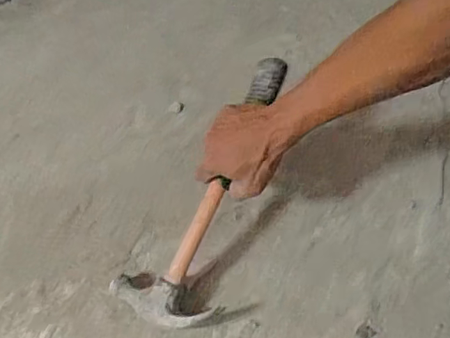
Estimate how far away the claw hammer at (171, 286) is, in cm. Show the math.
Edges: (286, 62), (126, 302)
Real size across the view ~ 32.8 cm
Size in the image = sqrt((286 - 126)**2 + (302 - 62)**2) = 288 px
Focal length ~ 510 px
Distance from the camera = focal length * real size / size in the image = 510 * 32.8 / 288 = 58.1 cm
